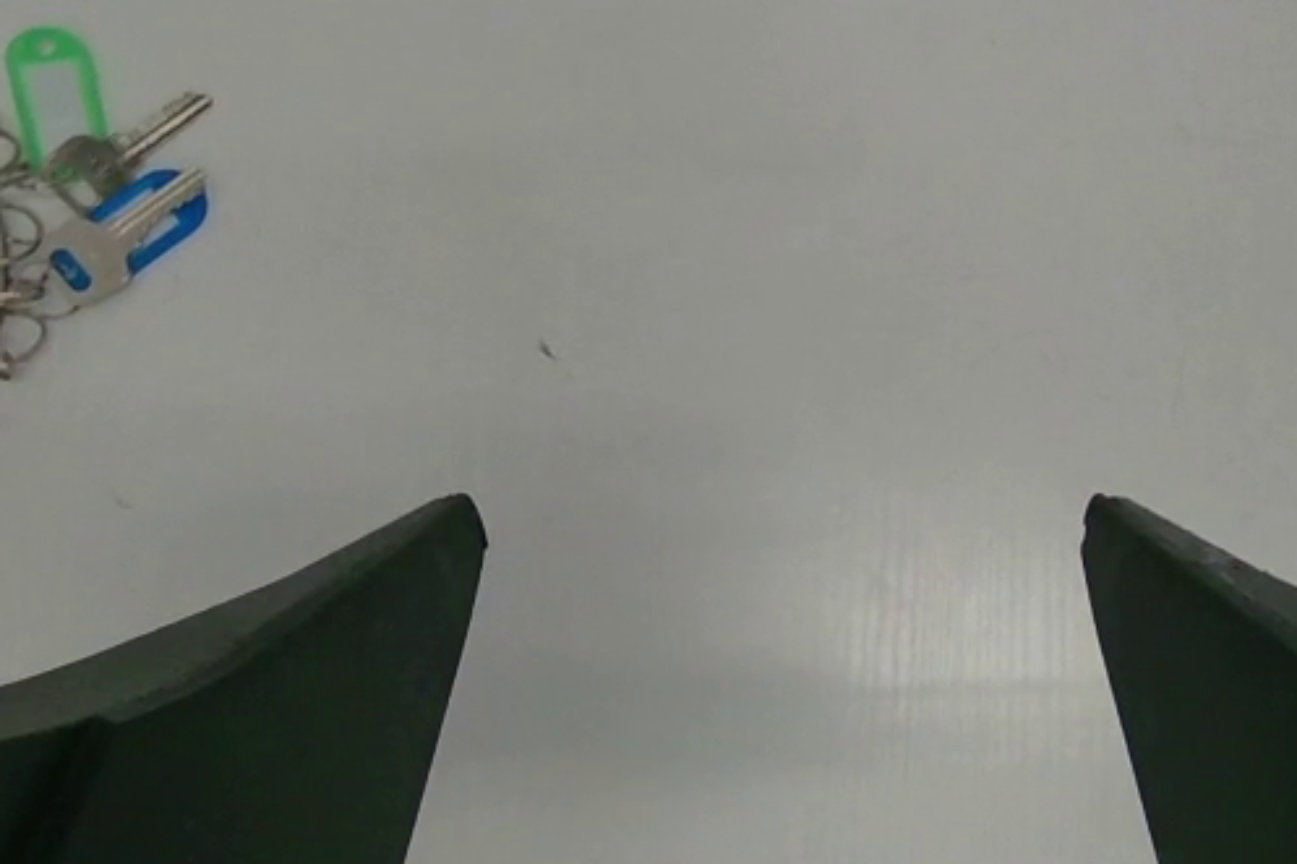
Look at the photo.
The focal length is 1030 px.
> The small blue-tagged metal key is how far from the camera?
Approx. 30.4cm
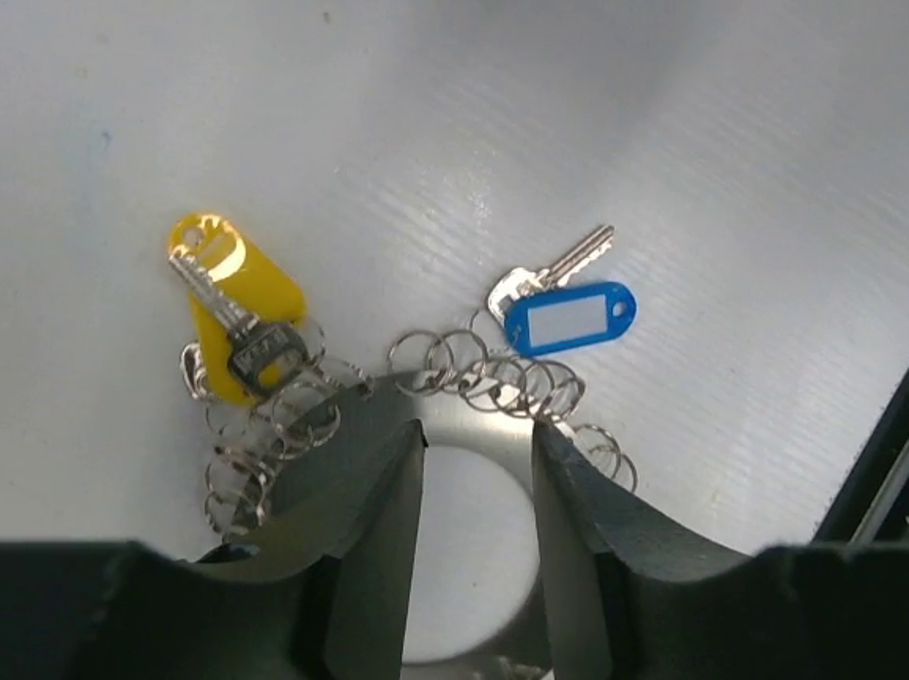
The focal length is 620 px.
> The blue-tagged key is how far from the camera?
Approx. 21.9cm
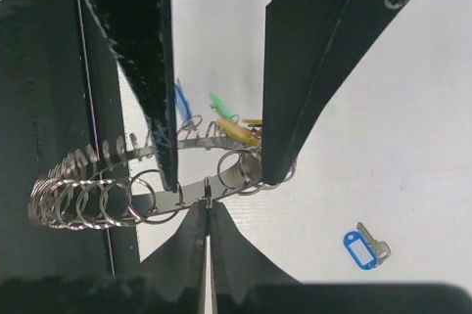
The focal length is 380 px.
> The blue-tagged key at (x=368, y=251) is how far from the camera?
Approx. 43.0cm
